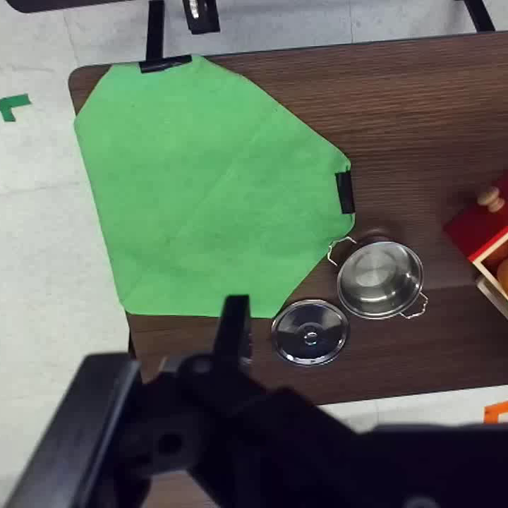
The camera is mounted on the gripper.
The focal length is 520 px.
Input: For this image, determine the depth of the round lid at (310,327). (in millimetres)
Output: 614 millimetres
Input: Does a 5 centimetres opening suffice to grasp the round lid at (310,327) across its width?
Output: no
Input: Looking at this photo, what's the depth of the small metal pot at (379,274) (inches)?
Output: 23.2 inches
